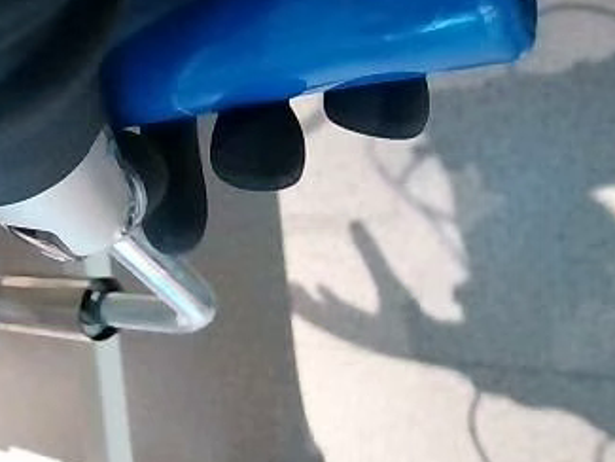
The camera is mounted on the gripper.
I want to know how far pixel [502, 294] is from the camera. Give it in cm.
Around 61.8 cm

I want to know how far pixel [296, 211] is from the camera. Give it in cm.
Around 69.0 cm

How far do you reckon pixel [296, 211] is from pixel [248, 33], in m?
Around 0.599 m

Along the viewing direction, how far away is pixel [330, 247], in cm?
Around 68.2 cm

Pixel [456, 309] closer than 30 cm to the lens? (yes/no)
No

